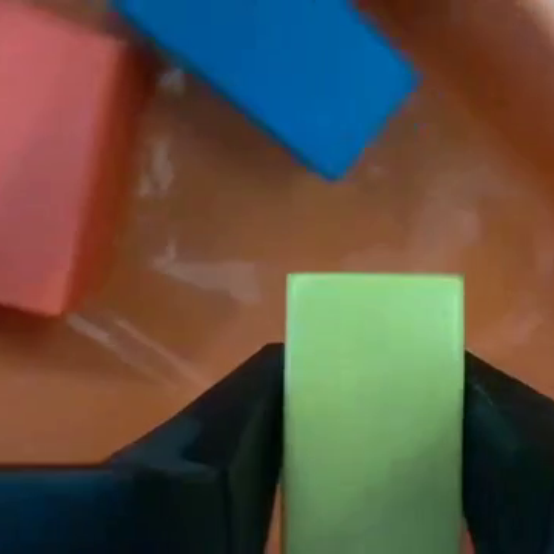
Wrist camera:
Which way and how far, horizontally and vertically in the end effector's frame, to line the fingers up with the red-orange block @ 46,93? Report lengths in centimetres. Left by 6.5 centimetres, then up by 5.7 centimetres.
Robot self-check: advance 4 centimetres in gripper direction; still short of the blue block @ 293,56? No
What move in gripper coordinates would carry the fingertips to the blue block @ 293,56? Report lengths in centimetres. Left by 1.6 centimetres, then up by 6.4 centimetres, then forward by 1.7 centimetres.
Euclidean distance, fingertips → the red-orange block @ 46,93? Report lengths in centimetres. About 8.7 centimetres.
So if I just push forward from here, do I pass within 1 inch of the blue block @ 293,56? No
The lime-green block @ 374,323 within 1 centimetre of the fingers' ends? No
